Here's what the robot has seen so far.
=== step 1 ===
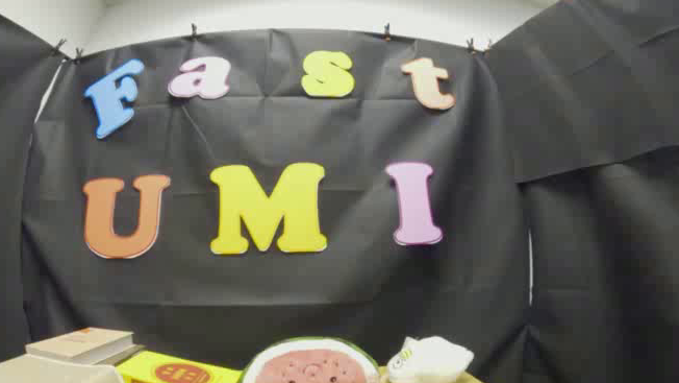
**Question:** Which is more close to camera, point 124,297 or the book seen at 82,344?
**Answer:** the book seen at 82,344

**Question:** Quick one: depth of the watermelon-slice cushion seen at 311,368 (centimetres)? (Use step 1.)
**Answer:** roughly 58.1 cm

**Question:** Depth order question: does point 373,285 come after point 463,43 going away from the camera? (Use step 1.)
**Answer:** no

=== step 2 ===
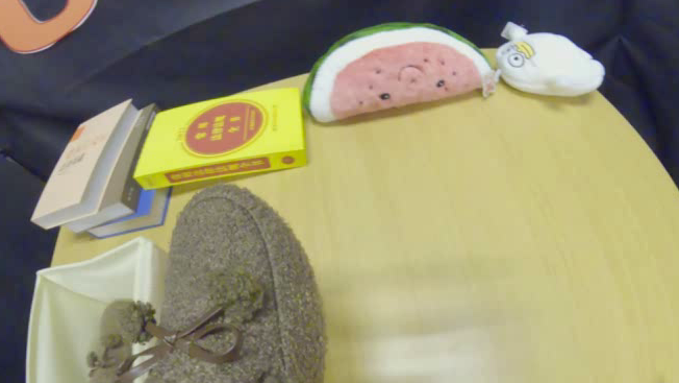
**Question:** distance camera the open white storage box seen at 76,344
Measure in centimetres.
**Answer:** roughly 26.4 cm

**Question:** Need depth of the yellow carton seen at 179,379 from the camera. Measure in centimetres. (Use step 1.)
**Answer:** roughly 52.8 cm

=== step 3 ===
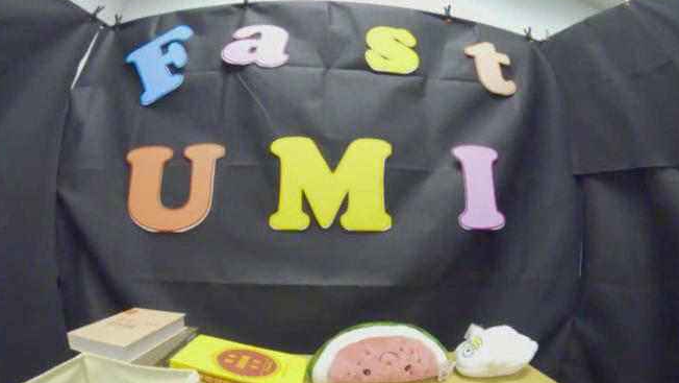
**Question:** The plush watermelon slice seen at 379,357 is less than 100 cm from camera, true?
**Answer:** yes

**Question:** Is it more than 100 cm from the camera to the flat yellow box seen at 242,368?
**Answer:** no

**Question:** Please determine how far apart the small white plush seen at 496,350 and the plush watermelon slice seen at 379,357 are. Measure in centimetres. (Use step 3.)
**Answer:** roughly 25.9 cm

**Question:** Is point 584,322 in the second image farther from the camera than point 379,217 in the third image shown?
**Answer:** no

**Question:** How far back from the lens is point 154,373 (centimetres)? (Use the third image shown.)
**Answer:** roughly 29.4 cm

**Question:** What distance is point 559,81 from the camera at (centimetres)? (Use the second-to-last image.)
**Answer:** roughly 43.0 cm

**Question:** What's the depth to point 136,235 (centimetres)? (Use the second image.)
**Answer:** roughly 46.8 cm

